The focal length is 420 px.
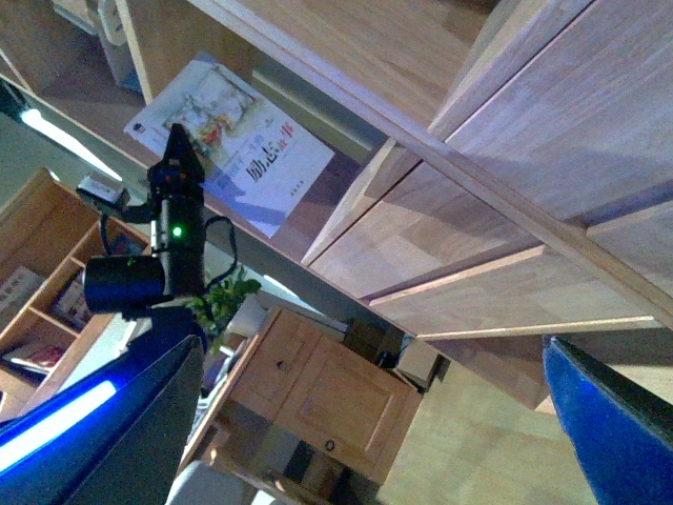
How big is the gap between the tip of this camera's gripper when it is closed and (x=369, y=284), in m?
0.71

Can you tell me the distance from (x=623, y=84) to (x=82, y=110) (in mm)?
964

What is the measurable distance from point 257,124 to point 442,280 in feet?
1.12

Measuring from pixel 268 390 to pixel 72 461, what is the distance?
163.5cm

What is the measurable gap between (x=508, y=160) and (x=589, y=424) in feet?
0.94

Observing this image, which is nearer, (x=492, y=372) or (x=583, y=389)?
(x=583, y=389)

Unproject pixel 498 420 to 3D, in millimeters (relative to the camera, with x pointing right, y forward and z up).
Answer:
(482, 1232, -483)

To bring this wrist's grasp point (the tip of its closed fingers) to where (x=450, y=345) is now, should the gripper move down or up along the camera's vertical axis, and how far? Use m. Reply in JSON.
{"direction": "down", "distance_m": 0.184}

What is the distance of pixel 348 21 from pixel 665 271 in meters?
0.35

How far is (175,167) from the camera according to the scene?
0.45 metres

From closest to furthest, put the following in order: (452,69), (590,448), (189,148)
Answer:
(590,448) → (452,69) → (189,148)

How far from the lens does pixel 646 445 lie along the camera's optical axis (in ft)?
0.24

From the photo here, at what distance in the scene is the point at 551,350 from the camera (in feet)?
0.33

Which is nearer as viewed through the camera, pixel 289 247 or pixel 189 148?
pixel 189 148

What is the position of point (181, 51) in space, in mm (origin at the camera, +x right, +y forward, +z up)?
(-210, 565, 281)

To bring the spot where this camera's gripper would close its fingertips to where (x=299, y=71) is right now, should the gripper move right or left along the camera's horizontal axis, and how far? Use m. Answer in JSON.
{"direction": "left", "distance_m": 0.040}

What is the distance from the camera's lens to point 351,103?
1.224 ft

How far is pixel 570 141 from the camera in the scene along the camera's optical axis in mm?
290

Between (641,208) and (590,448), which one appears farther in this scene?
(641,208)

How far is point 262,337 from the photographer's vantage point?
162.7 centimetres

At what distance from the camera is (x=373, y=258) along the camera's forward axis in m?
0.68

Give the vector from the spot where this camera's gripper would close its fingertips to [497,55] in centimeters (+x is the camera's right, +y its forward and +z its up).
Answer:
(9.4, 16.1, 15.0)

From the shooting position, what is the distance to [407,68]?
1.199 ft

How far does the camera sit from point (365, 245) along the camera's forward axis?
25.45 inches

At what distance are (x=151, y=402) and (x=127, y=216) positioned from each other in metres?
0.43

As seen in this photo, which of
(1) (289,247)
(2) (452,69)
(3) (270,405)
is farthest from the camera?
(3) (270,405)

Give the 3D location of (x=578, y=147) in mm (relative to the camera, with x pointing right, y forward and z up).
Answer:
(170, 291, 77)
